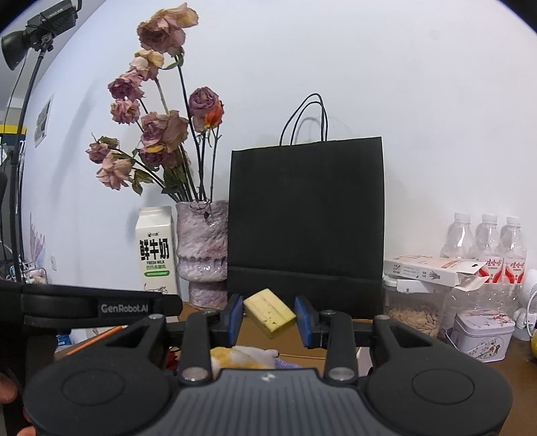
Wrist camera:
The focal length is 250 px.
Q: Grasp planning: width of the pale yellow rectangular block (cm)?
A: About 2.0 centimetres.
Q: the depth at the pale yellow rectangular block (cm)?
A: About 14.0 centimetres.
